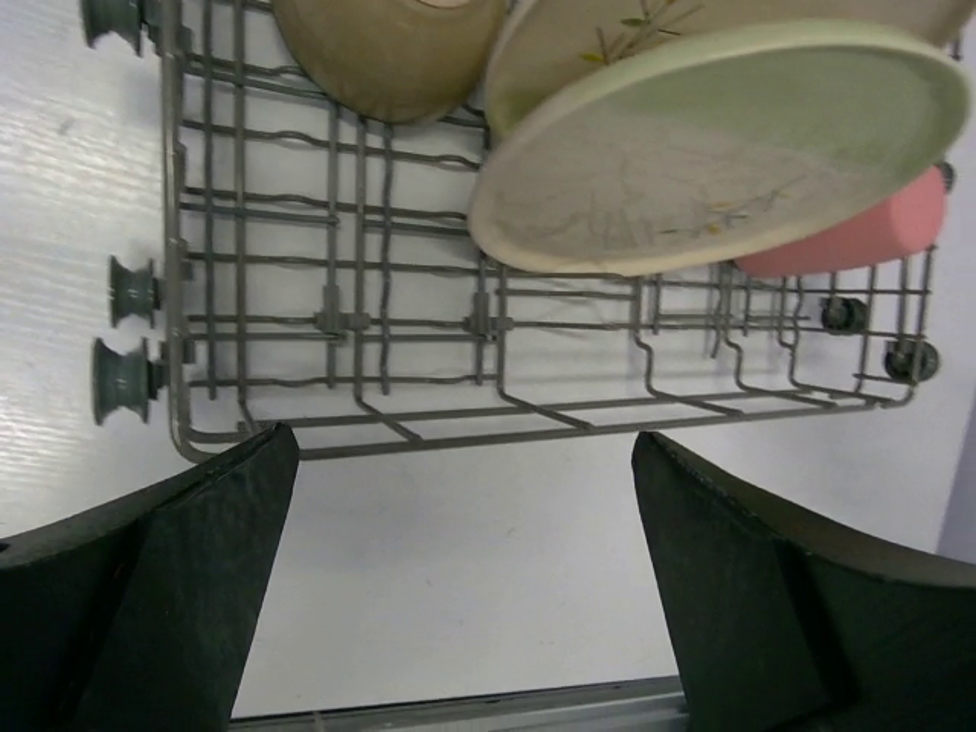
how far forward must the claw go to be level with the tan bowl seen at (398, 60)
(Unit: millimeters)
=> 184 mm
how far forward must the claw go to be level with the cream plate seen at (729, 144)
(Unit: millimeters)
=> 144 mm
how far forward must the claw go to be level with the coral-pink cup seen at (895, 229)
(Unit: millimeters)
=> 189 mm
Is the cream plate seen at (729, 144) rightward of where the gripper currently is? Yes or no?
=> Yes
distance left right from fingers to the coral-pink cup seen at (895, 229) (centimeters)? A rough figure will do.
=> 23 cm to the right
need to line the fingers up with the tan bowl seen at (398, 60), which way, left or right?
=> Left
